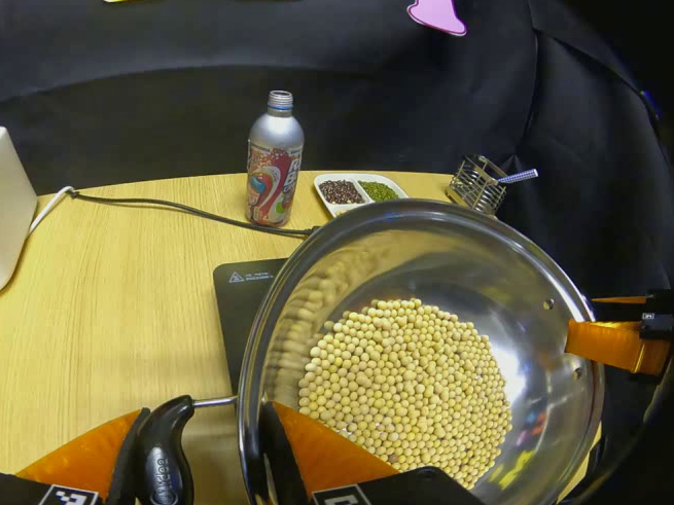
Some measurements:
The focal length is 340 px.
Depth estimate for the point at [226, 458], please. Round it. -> About 0.19 m
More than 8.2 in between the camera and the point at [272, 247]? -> Yes
